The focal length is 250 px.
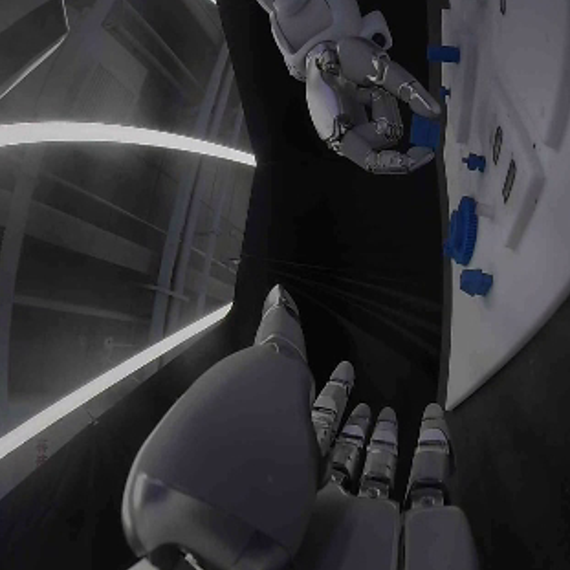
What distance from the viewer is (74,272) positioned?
1568 millimetres

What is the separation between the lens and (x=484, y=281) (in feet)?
0.424

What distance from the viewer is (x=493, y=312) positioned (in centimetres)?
12.3

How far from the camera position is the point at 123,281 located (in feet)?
6.403

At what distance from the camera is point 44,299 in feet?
4.447

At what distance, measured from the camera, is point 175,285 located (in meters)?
2.195
